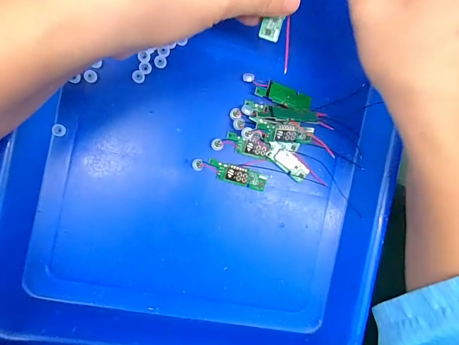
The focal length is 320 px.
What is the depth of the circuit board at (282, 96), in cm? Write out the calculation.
Opposite edges: (253, 82), (310, 104)
Physical size ≈ 4.2 cm
Size in pixels = √((310 - 253)² + (104 - 82)²) = 61 px
Distance = focal length × physical size / size in pixels = 320 × 4.2 / 61 = 22.0 cm
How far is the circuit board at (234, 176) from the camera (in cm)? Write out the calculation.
Opposite edges: (192, 161), (266, 183)
Physical size ≈ 5.4 cm
Size in pixels = √((266 - 192)² + (183 - 161)²) = 77 px
Distance = focal length × physical size / size in pixels = 320 × 5.4 / 77 = 22.4 cm
